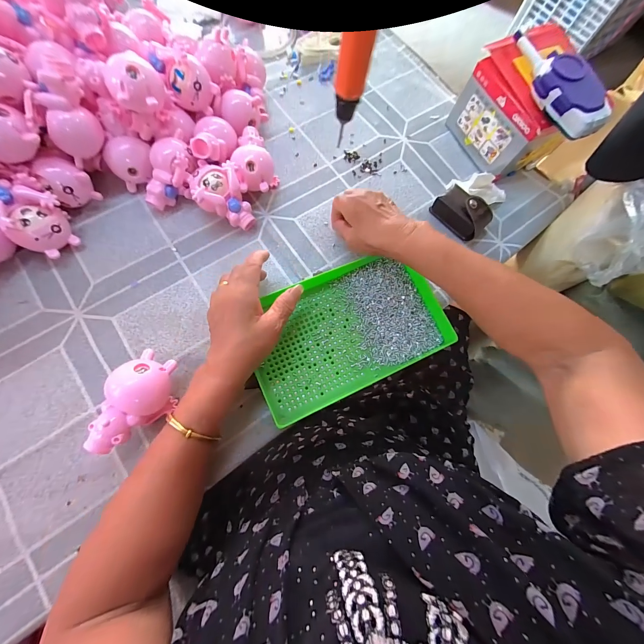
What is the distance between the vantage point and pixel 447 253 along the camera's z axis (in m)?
0.30

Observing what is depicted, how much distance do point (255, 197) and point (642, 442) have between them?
0.47m

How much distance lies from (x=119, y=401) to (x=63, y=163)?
29.7 cm

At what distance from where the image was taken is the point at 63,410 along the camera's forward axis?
309mm

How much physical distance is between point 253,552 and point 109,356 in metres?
0.27

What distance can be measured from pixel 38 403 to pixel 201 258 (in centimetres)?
24.2

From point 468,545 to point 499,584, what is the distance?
0.02m

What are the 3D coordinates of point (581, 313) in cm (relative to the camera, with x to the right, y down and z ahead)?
(24.2, -0.8, 26.0)

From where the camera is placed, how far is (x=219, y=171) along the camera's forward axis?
35.3 centimetres

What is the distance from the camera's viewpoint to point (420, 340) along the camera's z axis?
0.36 meters

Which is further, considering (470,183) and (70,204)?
(470,183)

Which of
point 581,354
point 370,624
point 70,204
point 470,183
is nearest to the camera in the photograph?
point 370,624

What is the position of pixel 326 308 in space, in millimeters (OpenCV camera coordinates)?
(6, -18, 363)

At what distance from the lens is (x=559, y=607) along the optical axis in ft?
0.49

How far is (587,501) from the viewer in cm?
18.8

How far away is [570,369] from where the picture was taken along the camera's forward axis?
0.803ft

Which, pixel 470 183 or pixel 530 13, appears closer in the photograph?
pixel 470 183

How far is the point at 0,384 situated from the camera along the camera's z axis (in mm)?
312

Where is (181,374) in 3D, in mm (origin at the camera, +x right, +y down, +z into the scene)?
(-168, 63, 332)

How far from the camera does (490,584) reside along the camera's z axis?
0.542 ft

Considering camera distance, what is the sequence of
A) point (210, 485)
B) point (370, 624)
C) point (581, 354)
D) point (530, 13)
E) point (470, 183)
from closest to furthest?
point (370, 624)
point (581, 354)
point (210, 485)
point (470, 183)
point (530, 13)

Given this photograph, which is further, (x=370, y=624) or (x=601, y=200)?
(x=601, y=200)

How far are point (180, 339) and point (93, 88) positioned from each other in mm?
308
